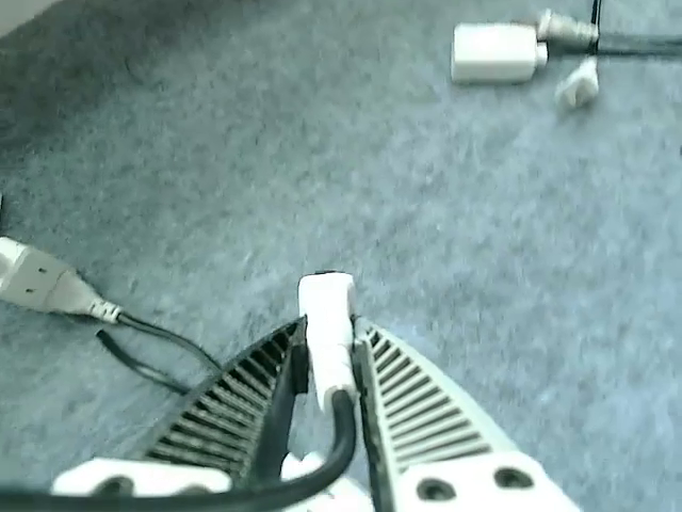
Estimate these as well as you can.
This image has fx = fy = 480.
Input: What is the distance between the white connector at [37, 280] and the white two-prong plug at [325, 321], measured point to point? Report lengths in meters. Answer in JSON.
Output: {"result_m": 0.20}
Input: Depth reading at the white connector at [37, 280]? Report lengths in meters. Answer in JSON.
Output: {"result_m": 0.26}
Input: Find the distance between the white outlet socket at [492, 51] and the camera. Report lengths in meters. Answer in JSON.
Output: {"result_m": 0.29}
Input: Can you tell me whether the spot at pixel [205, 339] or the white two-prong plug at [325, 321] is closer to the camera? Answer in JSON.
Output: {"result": "white two-prong plug at [325, 321]"}
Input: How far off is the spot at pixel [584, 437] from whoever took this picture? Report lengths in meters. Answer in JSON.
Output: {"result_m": 0.24}
